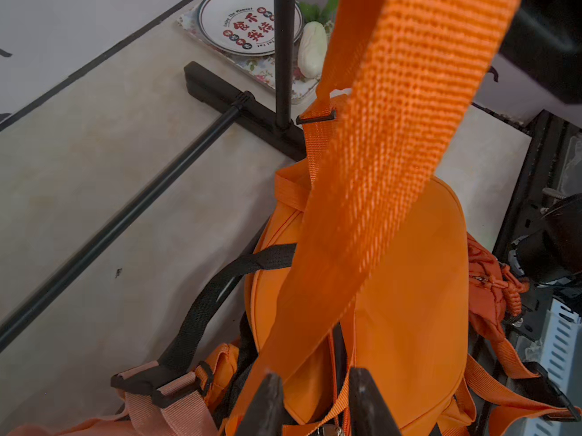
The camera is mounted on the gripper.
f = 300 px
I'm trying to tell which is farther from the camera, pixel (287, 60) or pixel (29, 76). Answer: Pixel (29, 76)
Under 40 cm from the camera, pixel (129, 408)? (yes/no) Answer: Yes
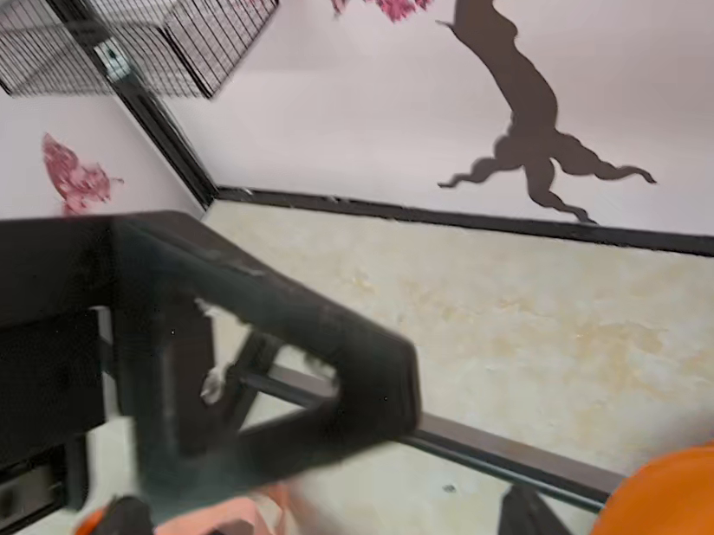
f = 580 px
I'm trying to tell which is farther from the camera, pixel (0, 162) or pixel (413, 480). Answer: Pixel (0, 162)
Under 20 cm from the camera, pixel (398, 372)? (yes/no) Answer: Yes
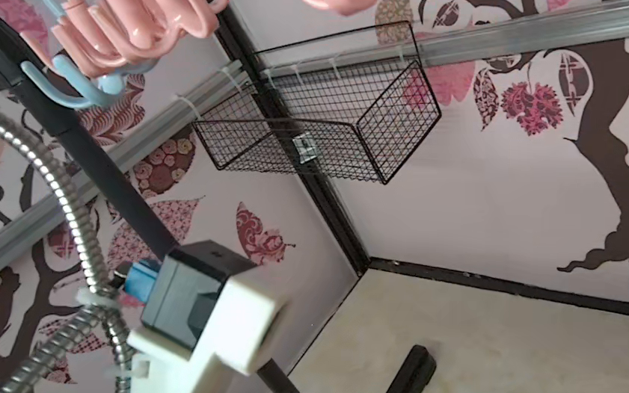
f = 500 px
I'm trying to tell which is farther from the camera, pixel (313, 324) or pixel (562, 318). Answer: Pixel (313, 324)
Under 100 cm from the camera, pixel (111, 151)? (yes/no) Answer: Yes
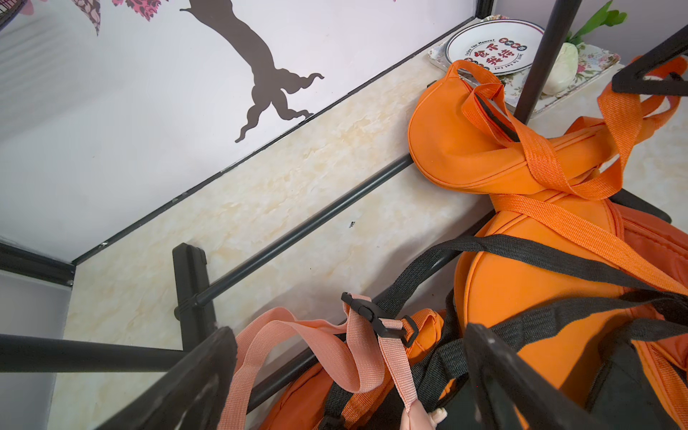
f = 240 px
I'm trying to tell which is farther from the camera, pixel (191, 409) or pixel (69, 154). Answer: Pixel (69, 154)
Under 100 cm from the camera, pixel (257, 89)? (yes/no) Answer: Yes
